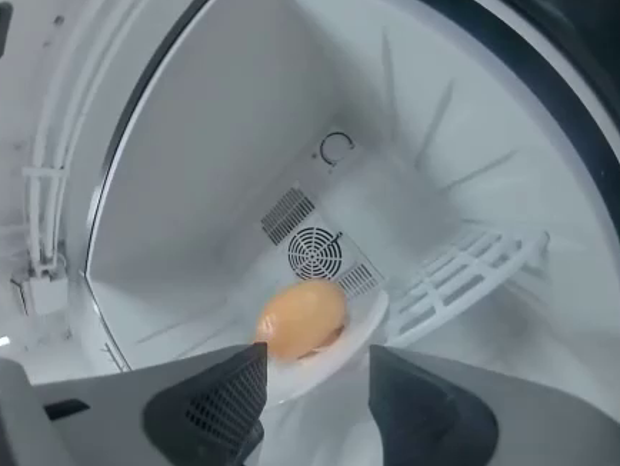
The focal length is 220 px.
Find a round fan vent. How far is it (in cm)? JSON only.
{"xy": [319, 253], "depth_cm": 30.5}
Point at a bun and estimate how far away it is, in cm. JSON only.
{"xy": [305, 318], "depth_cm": 17.6}
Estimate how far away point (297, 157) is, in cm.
30.0
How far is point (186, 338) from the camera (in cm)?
25.4
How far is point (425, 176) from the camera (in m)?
0.219
